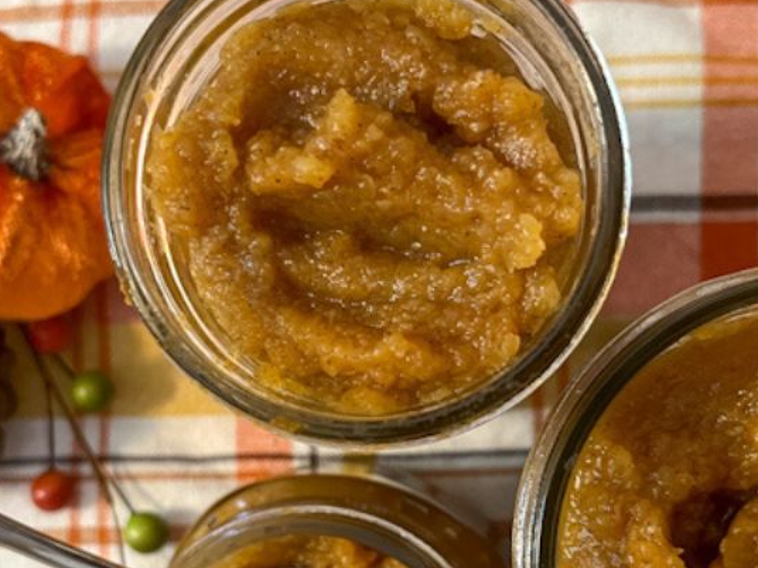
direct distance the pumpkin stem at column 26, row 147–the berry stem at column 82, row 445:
0.062 m
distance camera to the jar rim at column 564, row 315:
0.308 m
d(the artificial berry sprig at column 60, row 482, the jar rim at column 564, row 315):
0.125 m
